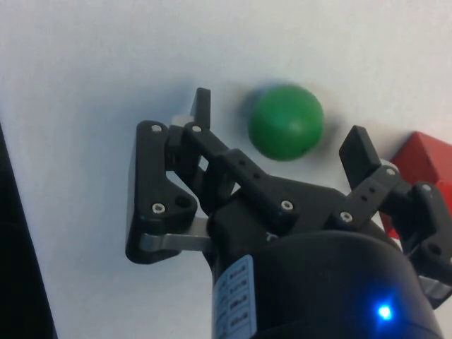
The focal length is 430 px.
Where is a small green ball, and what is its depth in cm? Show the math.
Pixel: (287, 121)
Edges: (286, 84), (286, 160)
Size in the image = 160 − 84 = 76 px
True size ≈ 4.2 cm
Distance from the camera = focal length × true size ÷ size in the image = 430 × 4.2 ÷ 76 = 23.8 cm
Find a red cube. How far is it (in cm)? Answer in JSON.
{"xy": [424, 159], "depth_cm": 25.2}
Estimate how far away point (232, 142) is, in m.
0.28
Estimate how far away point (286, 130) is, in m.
0.23
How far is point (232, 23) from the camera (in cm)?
23.6
